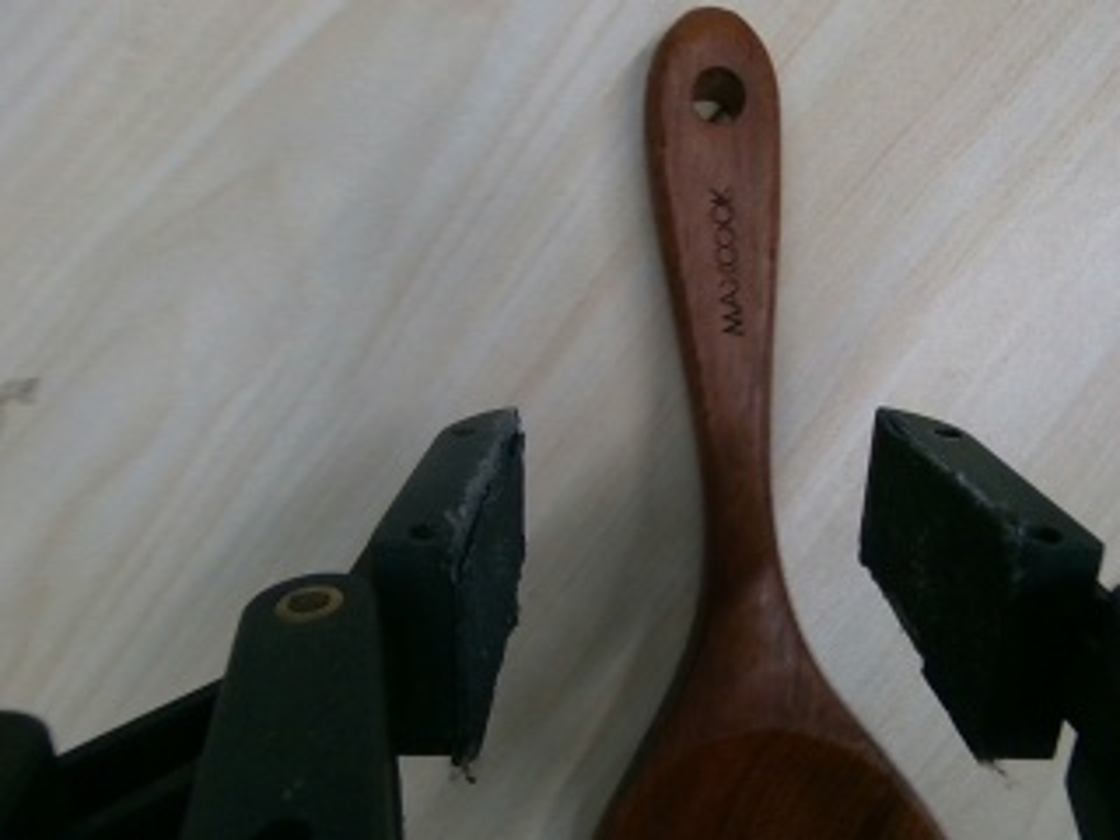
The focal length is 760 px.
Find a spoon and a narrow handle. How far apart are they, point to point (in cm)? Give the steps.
Spoon: at (761, 764), depth ≈ 12.8 cm
Narrow handle: at (708, 96), depth ≈ 13.3 cm
Difference in the image plane ≈ 11.6 cm
Depth difference = 13.3 - 12.8 = 0.5 cm
Total distance = √(difference in the image plane² + depth difference²) = √(11.6² + 0.5²) = 11.6 cm
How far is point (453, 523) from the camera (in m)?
0.074
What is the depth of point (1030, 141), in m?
0.143
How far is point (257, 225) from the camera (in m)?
0.136
